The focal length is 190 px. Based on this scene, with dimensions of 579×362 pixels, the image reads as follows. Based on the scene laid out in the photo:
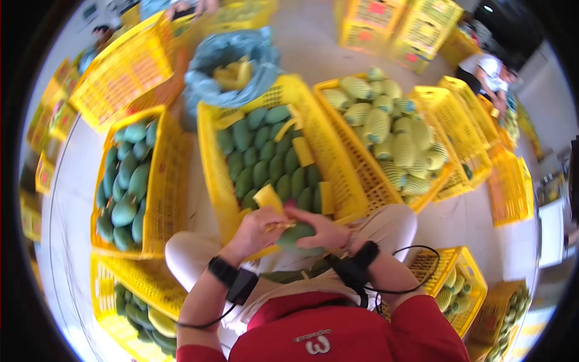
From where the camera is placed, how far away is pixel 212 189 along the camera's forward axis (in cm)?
48.8

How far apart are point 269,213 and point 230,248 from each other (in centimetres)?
9.6

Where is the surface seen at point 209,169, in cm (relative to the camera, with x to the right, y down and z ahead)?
(-27.9, -3.6, 50.2)

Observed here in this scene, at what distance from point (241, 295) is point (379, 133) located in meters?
0.574

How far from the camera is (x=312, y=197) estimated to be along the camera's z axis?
2.449 feet

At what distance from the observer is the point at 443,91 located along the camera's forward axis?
92.5 cm

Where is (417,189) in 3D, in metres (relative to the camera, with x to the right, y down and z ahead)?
(0.402, 0.025, 0.562)

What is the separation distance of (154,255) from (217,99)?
0.559m

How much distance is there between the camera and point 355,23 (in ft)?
3.516

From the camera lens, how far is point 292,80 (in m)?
0.678

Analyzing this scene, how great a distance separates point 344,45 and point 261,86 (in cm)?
127.1

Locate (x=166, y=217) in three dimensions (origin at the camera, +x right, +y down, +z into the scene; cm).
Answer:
(-52.9, 13.6, 56.8)

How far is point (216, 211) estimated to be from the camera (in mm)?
491

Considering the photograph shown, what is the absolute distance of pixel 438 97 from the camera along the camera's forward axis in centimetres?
94.9

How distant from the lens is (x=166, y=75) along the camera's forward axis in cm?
58.1

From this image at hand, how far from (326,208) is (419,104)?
2.378ft

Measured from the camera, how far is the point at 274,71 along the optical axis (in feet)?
1.759
